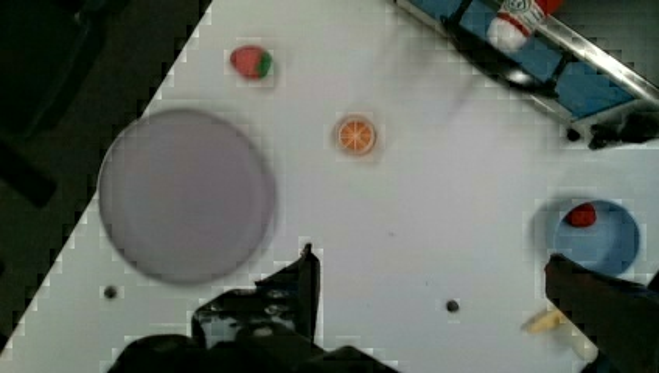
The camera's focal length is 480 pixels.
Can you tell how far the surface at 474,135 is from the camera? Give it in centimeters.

Depth: 64.1cm.

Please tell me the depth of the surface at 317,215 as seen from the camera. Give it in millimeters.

The depth is 623mm.

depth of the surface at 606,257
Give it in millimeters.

That's 634mm.

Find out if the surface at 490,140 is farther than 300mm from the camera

yes

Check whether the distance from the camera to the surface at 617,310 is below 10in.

yes

